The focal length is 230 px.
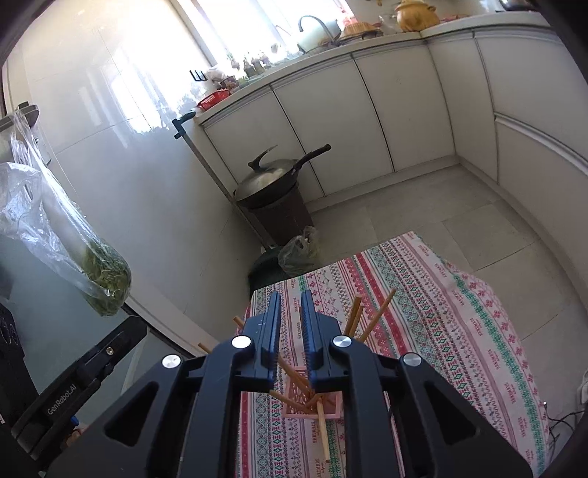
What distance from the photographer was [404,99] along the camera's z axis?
2.693 feet

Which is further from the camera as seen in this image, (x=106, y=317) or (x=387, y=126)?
(x=387, y=126)

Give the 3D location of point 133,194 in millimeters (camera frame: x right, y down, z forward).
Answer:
(-467, -145, 548)

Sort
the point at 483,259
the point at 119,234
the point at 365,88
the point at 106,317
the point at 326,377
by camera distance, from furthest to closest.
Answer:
1. the point at 365,88
2. the point at 483,259
3. the point at 119,234
4. the point at 106,317
5. the point at 326,377

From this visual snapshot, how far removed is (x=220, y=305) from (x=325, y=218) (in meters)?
0.710

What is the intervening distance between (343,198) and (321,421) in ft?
3.762

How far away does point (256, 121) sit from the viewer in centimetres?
96.5

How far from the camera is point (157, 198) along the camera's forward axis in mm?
642

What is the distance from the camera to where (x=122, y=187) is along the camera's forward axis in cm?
51.0

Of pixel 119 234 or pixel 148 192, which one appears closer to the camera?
pixel 119 234

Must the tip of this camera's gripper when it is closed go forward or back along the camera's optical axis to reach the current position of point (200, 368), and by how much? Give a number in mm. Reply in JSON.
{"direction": "back", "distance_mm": 60}

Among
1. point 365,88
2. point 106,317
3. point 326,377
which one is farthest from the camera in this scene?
point 365,88

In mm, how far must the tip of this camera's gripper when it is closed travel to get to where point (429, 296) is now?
348

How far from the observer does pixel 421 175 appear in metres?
1.077

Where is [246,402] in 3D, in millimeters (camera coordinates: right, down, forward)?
(-86, 315, 361)

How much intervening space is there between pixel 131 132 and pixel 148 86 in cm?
31.7

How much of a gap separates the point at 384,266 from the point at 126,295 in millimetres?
487

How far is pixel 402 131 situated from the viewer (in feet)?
3.035

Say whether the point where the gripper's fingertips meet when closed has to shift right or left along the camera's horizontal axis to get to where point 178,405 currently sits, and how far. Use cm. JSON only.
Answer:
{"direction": "left", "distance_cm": 3.6}

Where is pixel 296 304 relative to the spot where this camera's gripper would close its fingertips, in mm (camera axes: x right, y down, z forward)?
(13, 103, 375)

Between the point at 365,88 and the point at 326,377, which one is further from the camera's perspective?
the point at 365,88

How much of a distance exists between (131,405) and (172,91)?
48.41 inches

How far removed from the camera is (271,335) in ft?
0.280

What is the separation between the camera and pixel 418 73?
0.715m

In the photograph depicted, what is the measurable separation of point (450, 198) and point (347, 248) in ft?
1.865

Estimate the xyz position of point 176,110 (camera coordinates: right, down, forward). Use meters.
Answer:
(-0.529, -0.616, 0.827)

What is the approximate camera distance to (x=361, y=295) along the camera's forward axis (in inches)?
17.34
